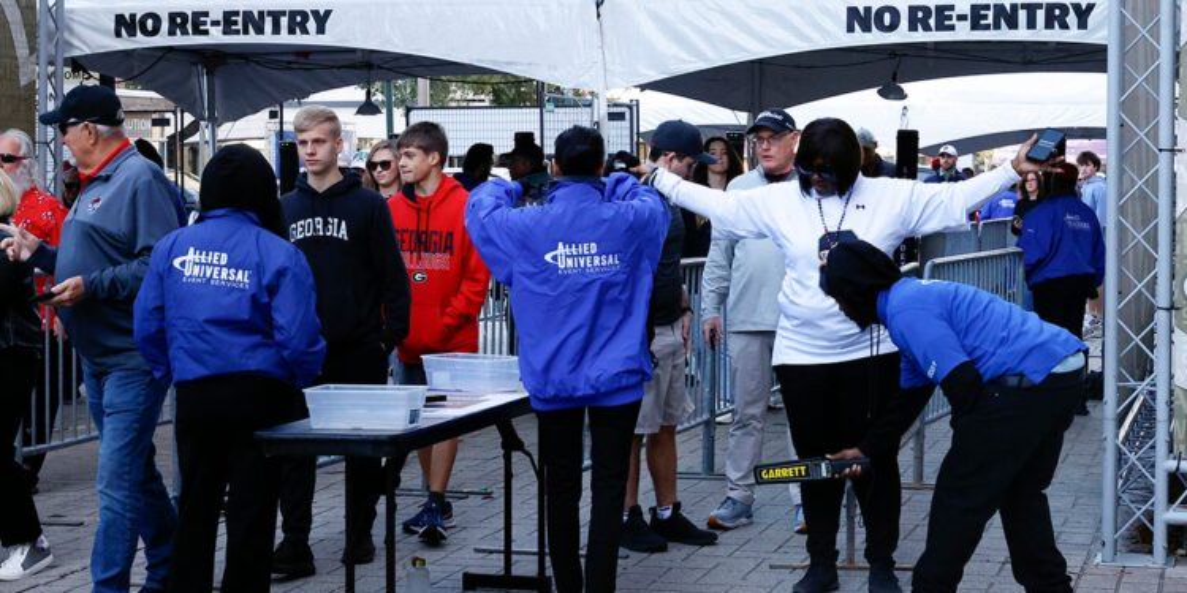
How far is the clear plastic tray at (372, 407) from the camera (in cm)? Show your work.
Opposite edges: (306, 406), (424, 408)
Physical size ≈ 38.2 cm
Size in the image = √((424 - 306)² + (408 - 406)²) = 118 px
Focal length ≈ 1790 px
Depth = focal length × physical size / size in the image = 1790 × 38.2 / 118 = 579.5 cm
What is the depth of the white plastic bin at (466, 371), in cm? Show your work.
Opposite edges: (424, 373), (520, 373)
Physical size ≈ 37.3 cm
Size in the image = 520 - 424 = 96 px
Depth = focal length × physical size / size in the image = 1790 × 37.3 / 96 = 695.5 cm
